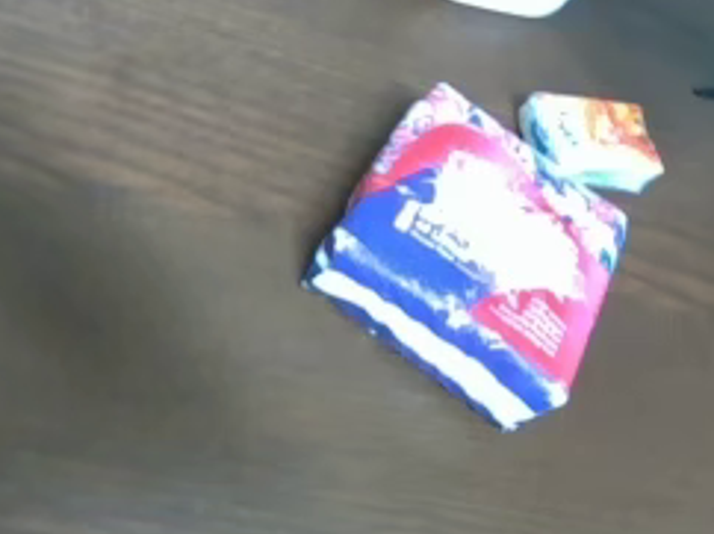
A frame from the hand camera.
Any idea how wide the purple-and-red packet near x=470, y=246 is? about 13.5 centimetres
Depth reading at the purple-and-red packet near x=470, y=246? about 46.4 centimetres
